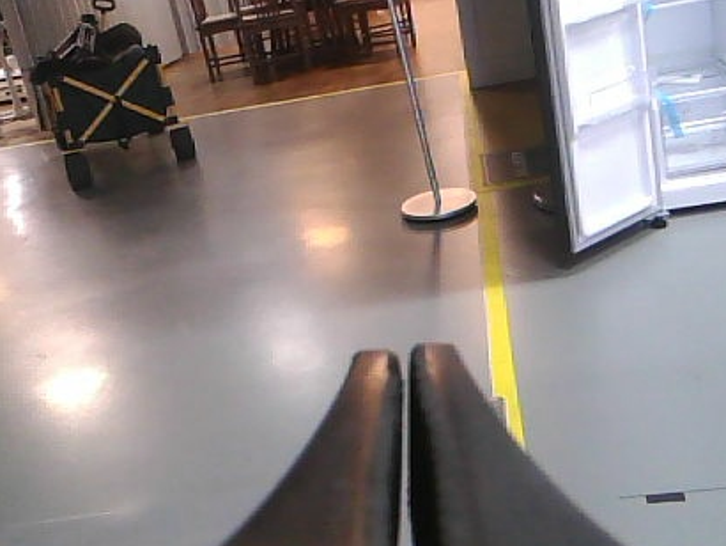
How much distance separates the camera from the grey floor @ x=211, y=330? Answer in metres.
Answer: 2.53m, roughly.
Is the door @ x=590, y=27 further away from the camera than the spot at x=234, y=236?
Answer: nope
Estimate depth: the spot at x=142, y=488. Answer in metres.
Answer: Maybe 1.88m.
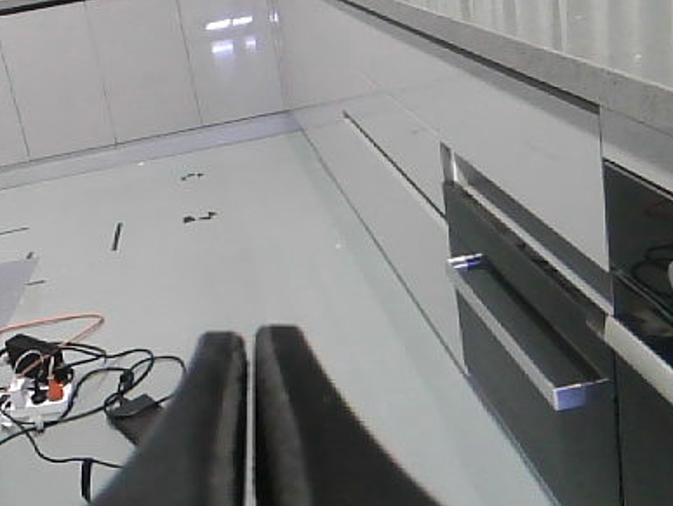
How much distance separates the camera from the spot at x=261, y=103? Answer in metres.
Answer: 3.87m, roughly.
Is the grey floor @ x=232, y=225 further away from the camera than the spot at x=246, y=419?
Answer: yep
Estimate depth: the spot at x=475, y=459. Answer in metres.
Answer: Maybe 1.66m.
